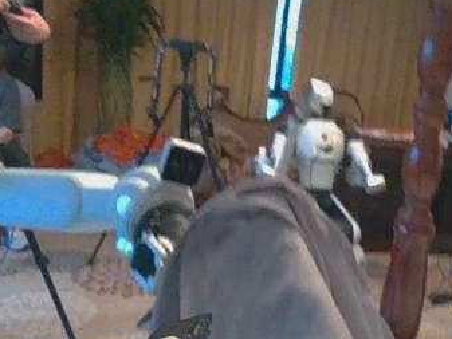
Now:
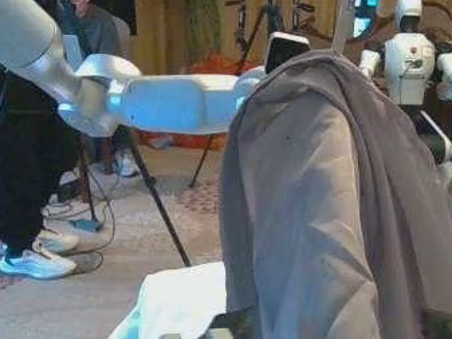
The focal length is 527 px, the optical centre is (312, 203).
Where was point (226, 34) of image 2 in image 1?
[138, 107]
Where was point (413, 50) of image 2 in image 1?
[324, 136]
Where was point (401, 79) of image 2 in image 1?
[312, 163]
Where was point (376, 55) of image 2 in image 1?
[288, 139]
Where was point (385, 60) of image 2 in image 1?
[297, 145]
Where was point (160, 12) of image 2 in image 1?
[69, 80]
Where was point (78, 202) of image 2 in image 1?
out of view
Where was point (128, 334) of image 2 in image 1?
out of view
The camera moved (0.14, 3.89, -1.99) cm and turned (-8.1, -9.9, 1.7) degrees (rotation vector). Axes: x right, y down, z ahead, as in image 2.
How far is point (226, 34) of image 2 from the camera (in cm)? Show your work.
Match in image 1: (138, 107)
Lens distortion: small
Corrected for the turn = (138, 107) rotated by (8.1, 9.9, -1.7) degrees = (226, 37)
Disparity in y = 37 - 34 = 3 px, too small to triangulate
Depth by eye ≈ 473.4 cm
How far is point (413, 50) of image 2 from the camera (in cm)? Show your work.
Match in image 1: (324, 136)
Lens distortion: small
Corrected for the turn = (324, 136) rotated by (8.1, 9.9, -1.7) degrees = (415, 54)
Disparity in y = 54 - 50 = 4 px, too small to triangulate
Depth by eye ≈ 286.8 cm
